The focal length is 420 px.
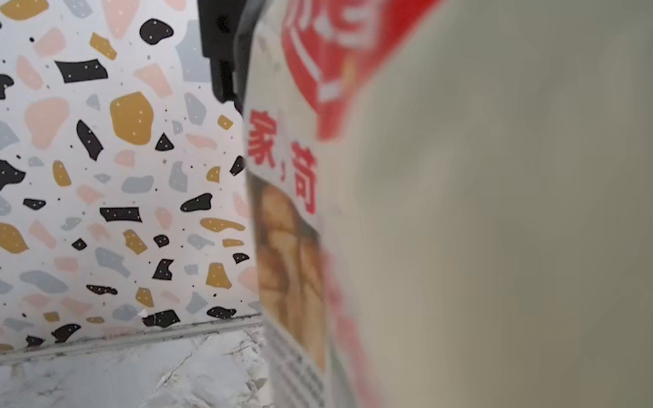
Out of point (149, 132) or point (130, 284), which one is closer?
point (149, 132)

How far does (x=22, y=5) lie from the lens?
21.39 inches

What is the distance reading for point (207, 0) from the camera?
0.168m

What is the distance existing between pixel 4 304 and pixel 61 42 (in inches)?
15.55

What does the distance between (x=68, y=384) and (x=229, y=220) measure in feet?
1.014

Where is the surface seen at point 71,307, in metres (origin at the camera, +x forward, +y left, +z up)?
(0.717, 0.407, -0.162)

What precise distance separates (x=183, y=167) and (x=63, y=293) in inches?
11.12

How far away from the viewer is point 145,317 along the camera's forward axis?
748mm

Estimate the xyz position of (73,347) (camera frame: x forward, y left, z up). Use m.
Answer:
(0.670, 0.383, -0.211)

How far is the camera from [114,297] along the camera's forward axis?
723 millimetres

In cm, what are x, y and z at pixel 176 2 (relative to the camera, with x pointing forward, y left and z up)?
(56.1, 17.3, 21.8)

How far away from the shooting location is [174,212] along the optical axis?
2.217 feet

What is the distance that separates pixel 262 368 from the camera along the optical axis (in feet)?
2.010

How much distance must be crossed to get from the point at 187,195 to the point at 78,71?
189mm

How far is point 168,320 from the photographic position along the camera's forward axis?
29.92 inches

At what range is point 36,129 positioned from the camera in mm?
598

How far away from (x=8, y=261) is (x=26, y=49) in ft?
0.959

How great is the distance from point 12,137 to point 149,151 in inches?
6.14

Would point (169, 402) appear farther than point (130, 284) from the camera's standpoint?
No

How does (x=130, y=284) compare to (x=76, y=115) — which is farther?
(x=130, y=284)

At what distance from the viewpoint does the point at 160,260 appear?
707 millimetres
